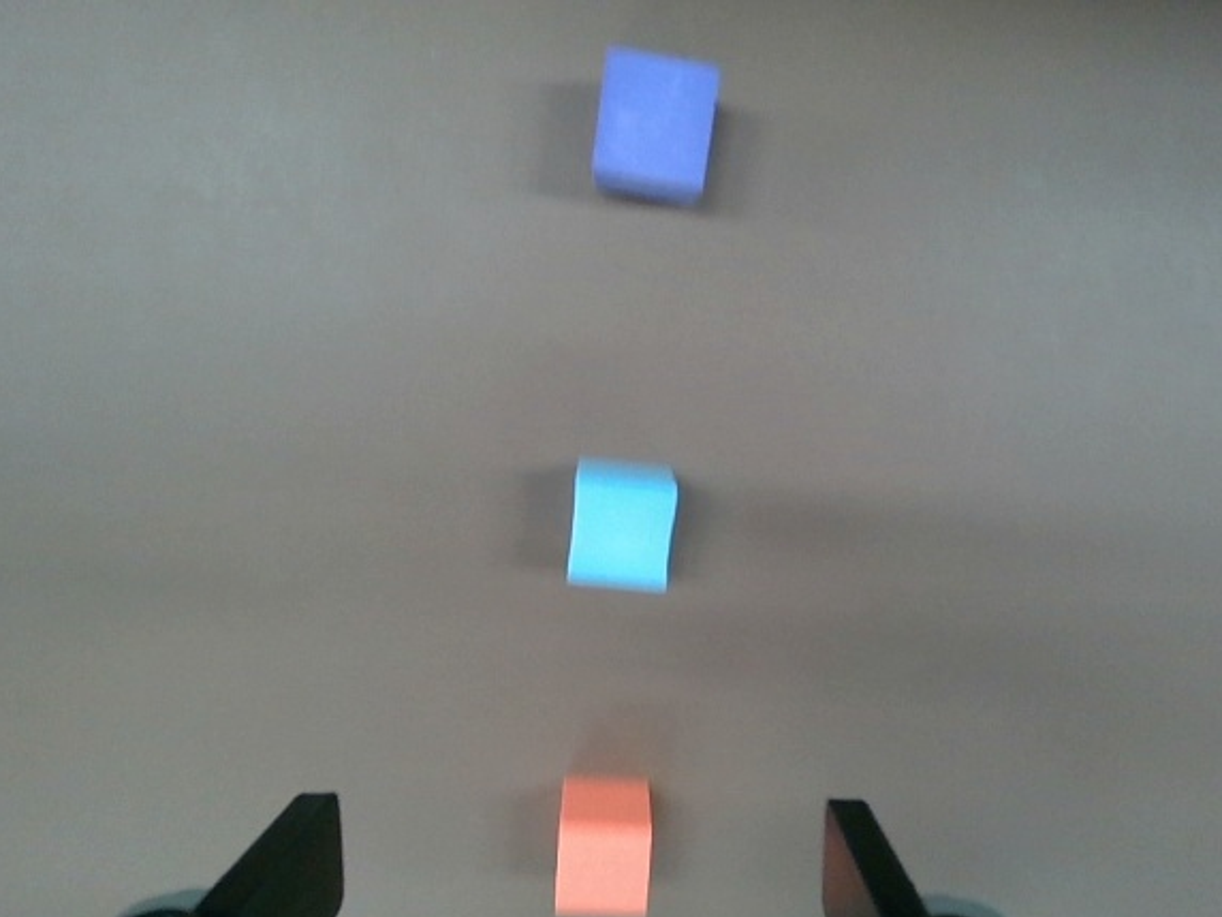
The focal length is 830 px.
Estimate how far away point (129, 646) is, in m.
0.54
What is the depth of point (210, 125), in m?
0.47
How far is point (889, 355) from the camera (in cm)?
52.2
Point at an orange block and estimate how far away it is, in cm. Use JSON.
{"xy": [603, 845], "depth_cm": 53.4}
